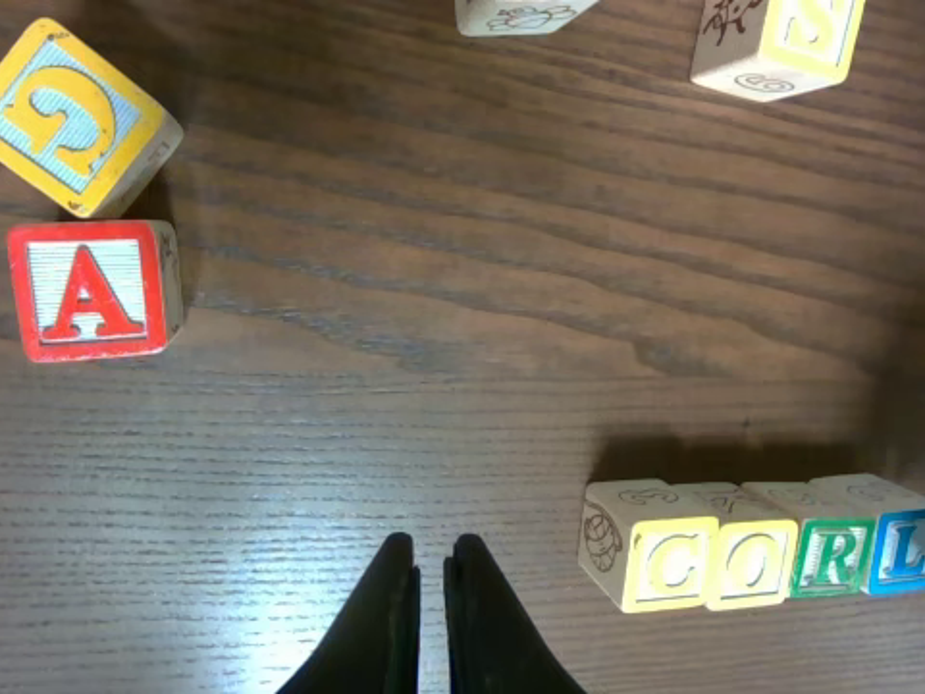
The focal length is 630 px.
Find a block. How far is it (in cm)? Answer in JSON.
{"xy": [58, 116], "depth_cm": 13.0}
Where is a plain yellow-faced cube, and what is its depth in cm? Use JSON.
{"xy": [773, 49], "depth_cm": 16.6}
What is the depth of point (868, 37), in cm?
20.5
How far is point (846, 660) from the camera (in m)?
0.26
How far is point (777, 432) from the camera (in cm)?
22.7
